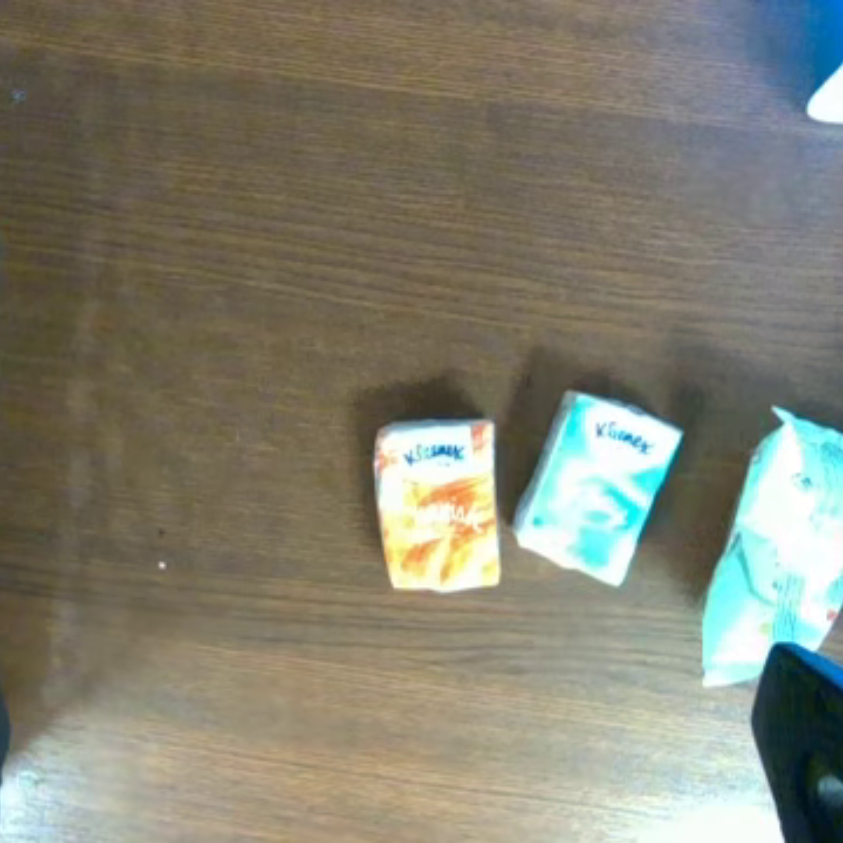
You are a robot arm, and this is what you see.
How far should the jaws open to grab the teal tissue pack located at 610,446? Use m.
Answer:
approx. 0.053 m
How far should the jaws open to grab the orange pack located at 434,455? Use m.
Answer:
approx. 0.053 m
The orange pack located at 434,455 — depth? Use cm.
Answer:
approx. 34.4 cm
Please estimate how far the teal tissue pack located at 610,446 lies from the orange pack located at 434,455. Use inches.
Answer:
approx. 3.1 in
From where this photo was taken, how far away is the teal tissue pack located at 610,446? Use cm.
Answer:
approx. 33.8 cm
